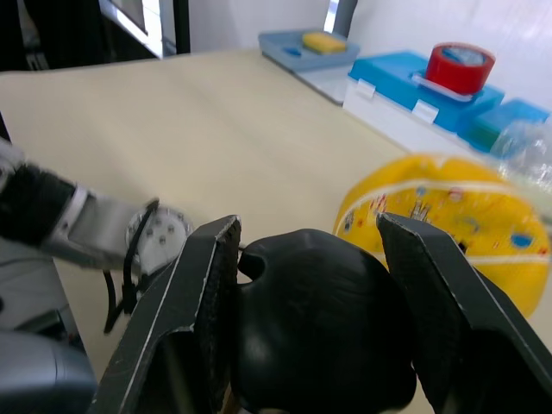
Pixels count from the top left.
Input: How far apart are the rounded handle at 315,319 and the point at 155,203 in real space, point to point?
Output: roughly 26.3 cm
Input: What's the depth to the rounded handle at 315,319?
Output: roughly 6.8 cm
Input: How far apart, point to point, are the point at 141,299 and the point at 279,341?
Output: roughly 2.8 cm
Input: Now find how far the point at 409,127 is from the point at 33,200.
Output: roughly 54.3 cm
Input: Compared with the point at 155,203, is the point at 279,341 farther from the camera? (yes/no)
Output: no
Input: Can you measure the point at 445,173 to the point at 177,225?
Output: roughly 23.0 cm
Input: Tell me which of the point at 141,299 and the point at 177,225 sits nearer to the lens.
Output: the point at 141,299
Input: Would you say the point at 409,127 or the point at 33,200 is farther from the camera?
Output: the point at 409,127
